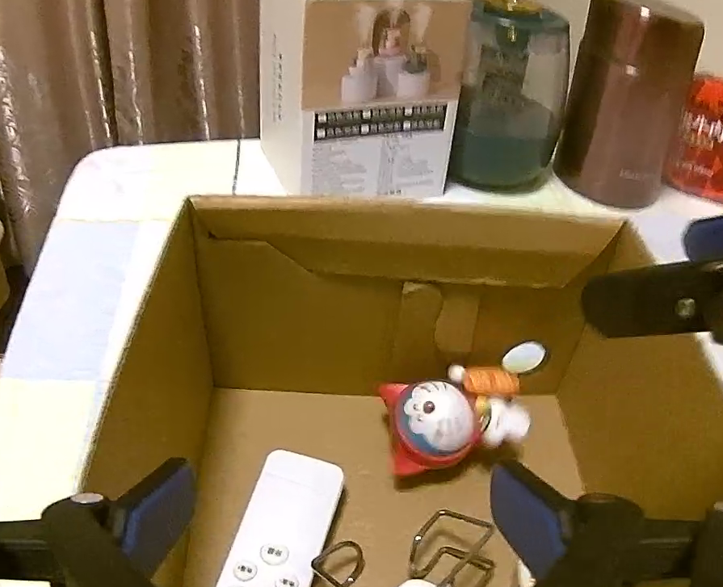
- Please tell me the depth of the spot at (247, 484) as seen from the camera. In centimetres, please.
- 29.2 cm
- what is distance of the spot at (620, 533) to the camera
In centimetres, please.
- 8.5 cm
- How much greater is the camera distance to the spot at (296, 220) than to the spot at (515, 476)? In centimetres, please.
- 14.2 cm
- Estimate how far from the lens the spot at (346, 58) is. In centimetres, please.
- 40.6 cm
- I need to know which is nearer the camera, the spot at (26, 132) or the spot at (95, 529).
- the spot at (95, 529)
- how far away is the spot at (247, 484) from the spot at (95, 529)
In centimetres, please.
- 21.5 cm
- What's the spatial distance between the spot at (515, 476) and the spot at (346, 58)? In centimetres, please.
- 35.2 cm
- Tell me the distance between the spot at (296, 220) and the spot at (26, 132). In centimetres, please.
- 135.4 cm
